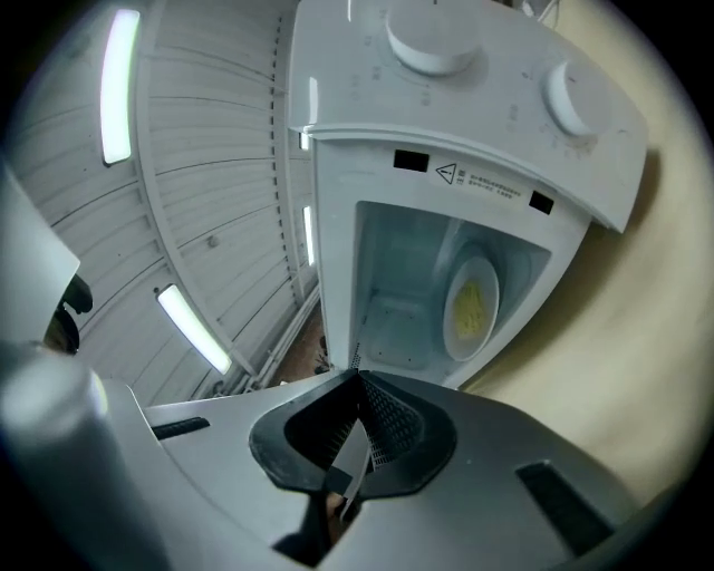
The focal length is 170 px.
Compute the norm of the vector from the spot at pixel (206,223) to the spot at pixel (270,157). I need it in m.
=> 1.52
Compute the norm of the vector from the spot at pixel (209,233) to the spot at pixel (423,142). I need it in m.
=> 2.41
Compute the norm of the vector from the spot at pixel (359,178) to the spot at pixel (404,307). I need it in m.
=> 0.41
